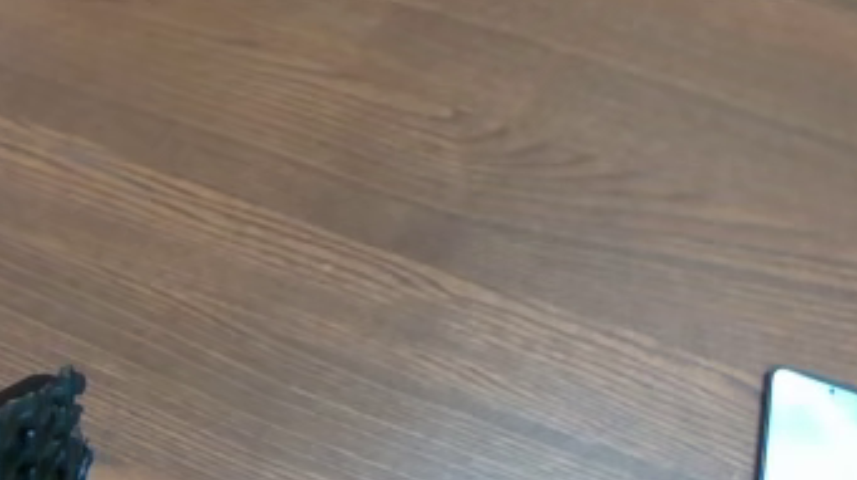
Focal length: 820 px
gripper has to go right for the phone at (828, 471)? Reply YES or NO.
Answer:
YES.
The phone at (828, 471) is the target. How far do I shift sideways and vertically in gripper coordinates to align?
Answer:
Right 20.0 centimeters and down 30.0 centimeters.
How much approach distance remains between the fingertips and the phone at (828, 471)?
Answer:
25.8 centimeters.
